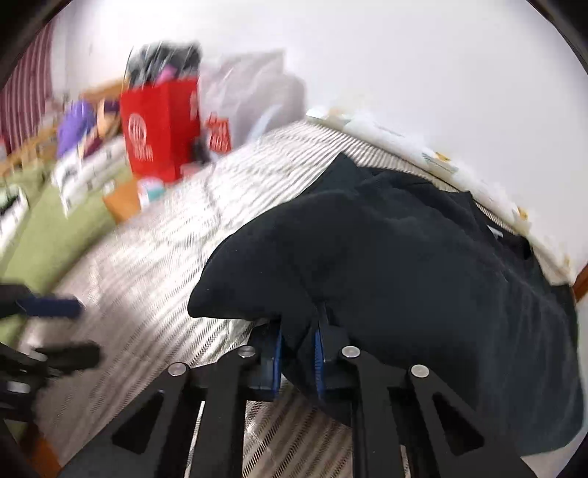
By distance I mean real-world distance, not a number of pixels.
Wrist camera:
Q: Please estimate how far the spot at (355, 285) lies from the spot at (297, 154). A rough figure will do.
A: Just about 25cm.
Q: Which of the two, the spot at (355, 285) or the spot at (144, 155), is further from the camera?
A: The spot at (144, 155), by depth.
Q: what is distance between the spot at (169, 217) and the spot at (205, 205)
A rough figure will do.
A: 4cm
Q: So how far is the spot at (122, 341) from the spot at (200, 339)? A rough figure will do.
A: Close to 6cm.
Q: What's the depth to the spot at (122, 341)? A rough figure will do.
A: Somewhere near 12cm.
